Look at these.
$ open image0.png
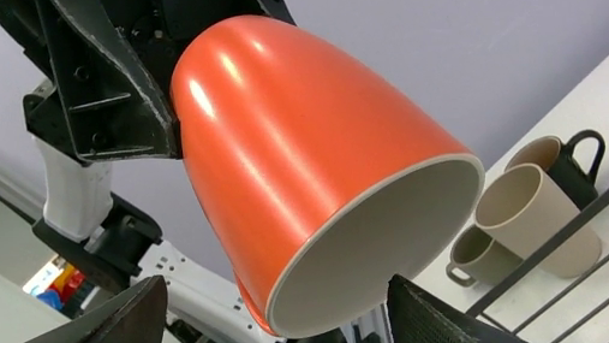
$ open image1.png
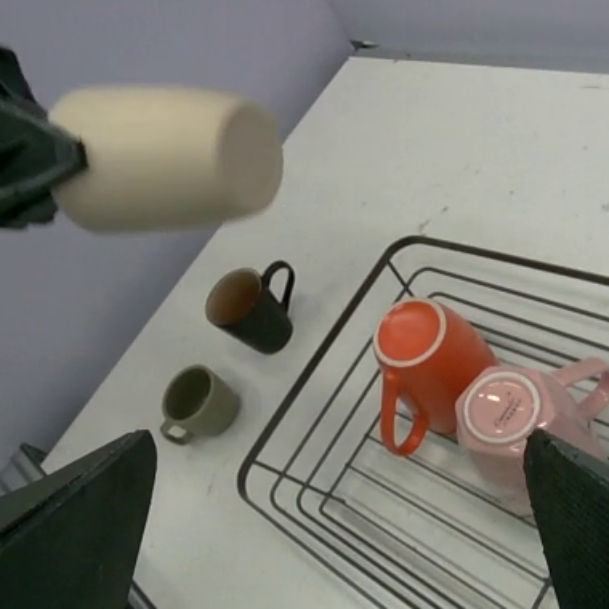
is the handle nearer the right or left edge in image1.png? Right
